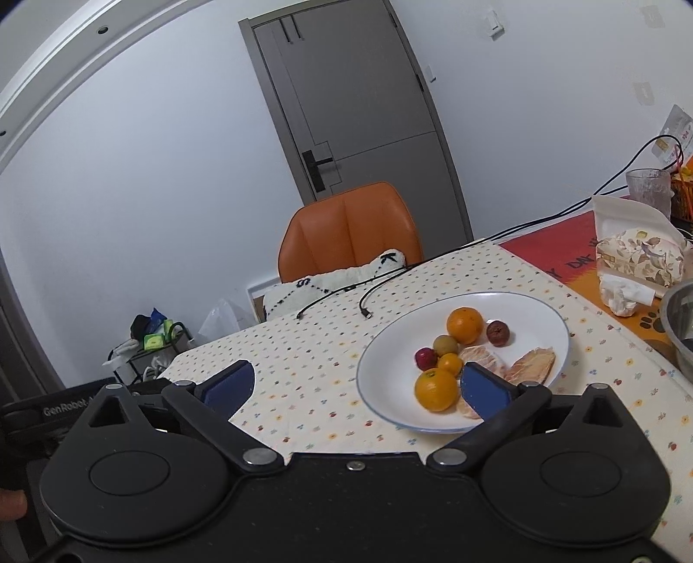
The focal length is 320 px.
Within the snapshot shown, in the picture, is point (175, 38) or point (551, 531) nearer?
point (551, 531)

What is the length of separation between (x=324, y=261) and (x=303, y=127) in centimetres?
96.3

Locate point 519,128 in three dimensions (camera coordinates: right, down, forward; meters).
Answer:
(0.605, -0.586, 0.992)

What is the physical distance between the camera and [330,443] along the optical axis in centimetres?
28.1

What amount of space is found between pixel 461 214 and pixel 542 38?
1257 mm

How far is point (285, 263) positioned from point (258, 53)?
133.1 centimetres

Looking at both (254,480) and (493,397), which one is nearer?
(254,480)

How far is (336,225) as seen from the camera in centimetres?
103.7

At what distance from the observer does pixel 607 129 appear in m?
0.584

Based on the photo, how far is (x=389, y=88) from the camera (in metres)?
1.568

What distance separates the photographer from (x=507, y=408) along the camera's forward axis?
0.074m

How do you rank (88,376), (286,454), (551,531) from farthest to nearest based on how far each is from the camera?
(88,376)
(286,454)
(551,531)

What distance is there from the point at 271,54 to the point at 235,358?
67.18 inches

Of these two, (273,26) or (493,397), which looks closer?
(493,397)

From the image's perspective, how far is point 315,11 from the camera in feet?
4.468

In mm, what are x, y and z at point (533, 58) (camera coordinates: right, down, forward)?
(558, -714, 713)

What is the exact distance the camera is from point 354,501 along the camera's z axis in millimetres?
46

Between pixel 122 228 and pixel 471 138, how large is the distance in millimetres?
2090

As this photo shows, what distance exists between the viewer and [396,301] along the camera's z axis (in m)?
0.519

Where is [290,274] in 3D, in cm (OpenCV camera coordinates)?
(-21.3, -3.8, 103.5)

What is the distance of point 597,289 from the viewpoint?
13.09 inches

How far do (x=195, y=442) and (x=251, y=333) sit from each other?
1.894ft

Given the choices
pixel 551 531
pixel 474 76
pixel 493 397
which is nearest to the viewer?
pixel 551 531
